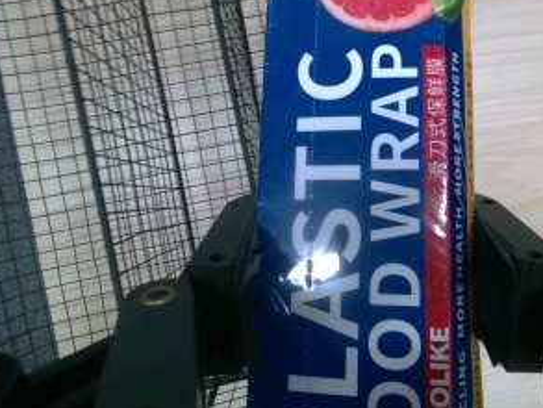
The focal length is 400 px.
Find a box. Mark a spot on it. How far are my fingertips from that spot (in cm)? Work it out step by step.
Where the fingertips would meet: at (355, 223), depth ≈ 11.4 cm
Box: at (367, 351), depth ≈ 8.0 cm
Ahead = object depth − fingertip depth = 8.0 − 11.4 = -3.4 cm
Right of the fingertips ≈ 0.0 cm
Down from the fingertips ≈ 2.3 cm
Straight-line distance = √(ahead² + right² + down²) = √((-3.4)² + 0.0² + 2.3²) = 4.1 cm
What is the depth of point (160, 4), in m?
0.32
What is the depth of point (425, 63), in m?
0.09
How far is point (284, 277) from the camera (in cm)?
8.5
